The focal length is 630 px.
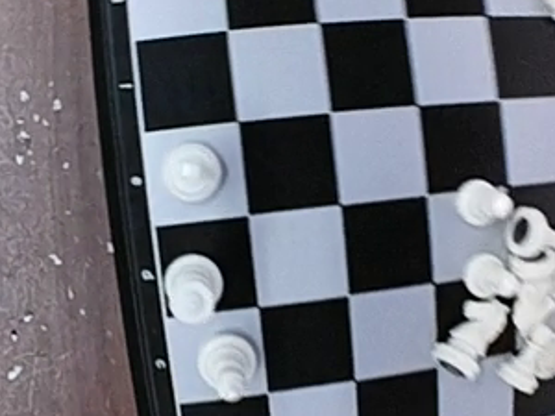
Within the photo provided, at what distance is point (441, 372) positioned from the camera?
222mm

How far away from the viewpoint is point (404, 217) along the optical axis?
0.22m

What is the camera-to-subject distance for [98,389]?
8.85 inches

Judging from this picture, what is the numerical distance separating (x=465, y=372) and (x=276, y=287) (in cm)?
7.2

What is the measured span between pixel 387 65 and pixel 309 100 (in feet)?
0.10

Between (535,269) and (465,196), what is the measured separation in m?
0.04

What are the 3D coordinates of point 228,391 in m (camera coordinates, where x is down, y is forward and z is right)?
(0.063, 0.212, -0.017)

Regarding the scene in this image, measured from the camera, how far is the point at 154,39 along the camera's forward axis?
0.20m

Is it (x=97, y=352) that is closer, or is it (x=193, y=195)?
(x=193, y=195)

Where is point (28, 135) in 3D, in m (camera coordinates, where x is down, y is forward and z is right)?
(-0.027, 0.217, -0.091)

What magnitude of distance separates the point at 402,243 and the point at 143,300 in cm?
9.2

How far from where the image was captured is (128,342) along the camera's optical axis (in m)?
0.21

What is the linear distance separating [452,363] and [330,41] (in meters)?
0.12

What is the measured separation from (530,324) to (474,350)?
27 millimetres

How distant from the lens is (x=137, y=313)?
8.22 inches

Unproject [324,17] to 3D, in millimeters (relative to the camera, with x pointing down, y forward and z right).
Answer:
(-66, 211, 17)

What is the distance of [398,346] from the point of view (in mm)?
220

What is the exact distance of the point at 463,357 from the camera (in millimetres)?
206

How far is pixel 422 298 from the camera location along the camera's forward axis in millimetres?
220
